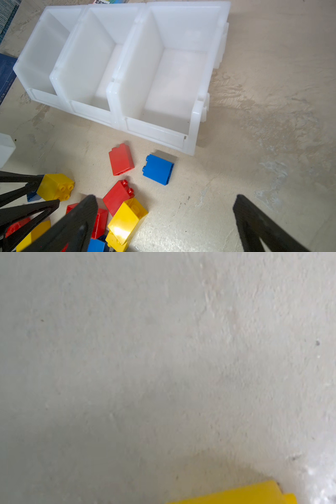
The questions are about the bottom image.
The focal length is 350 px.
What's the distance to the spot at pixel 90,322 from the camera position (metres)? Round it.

0.12 m

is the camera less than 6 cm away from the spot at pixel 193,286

Nope

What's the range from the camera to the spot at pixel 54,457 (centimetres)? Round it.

13 cm

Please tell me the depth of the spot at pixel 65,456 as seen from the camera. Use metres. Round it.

0.13 m

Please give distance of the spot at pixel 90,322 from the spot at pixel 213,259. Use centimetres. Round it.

4 cm

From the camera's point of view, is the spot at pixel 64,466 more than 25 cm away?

Nope

